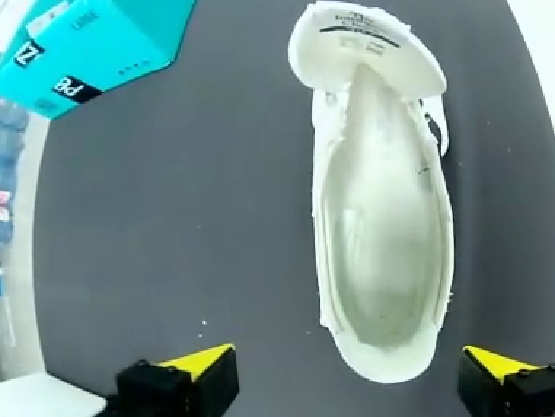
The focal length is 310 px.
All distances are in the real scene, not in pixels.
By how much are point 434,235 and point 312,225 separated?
112 millimetres

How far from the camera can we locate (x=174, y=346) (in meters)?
0.276

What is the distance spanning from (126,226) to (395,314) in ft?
0.941

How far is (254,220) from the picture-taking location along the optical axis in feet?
0.885

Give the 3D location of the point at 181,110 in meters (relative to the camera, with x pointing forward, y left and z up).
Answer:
(0.318, 0.110, 0.108)

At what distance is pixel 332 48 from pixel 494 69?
238 mm

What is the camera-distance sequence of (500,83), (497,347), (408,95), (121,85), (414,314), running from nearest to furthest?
1. (408,95)
2. (414,314)
3. (497,347)
4. (500,83)
5. (121,85)

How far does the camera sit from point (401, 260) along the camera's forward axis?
0.186m

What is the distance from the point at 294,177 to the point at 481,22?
27.5 cm

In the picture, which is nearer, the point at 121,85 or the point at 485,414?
the point at 485,414

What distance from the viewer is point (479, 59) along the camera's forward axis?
0.774 ft

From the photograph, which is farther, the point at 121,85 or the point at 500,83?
the point at 121,85

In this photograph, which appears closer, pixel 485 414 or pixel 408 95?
pixel 485 414

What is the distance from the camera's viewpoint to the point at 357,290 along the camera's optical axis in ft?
0.623

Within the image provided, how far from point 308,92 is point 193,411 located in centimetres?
26.9

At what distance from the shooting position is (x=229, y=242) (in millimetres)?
273

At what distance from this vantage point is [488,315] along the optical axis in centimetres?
19.9

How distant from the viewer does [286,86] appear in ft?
0.935

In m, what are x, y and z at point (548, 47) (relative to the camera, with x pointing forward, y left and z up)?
(0.876, -1.198, 0.843)

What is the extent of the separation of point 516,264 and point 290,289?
198 millimetres

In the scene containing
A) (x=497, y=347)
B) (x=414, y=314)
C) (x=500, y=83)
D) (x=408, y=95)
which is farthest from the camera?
(x=500, y=83)

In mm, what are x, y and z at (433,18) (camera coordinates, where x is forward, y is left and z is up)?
(257, -153, 216)

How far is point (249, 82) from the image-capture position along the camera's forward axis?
0.978 ft
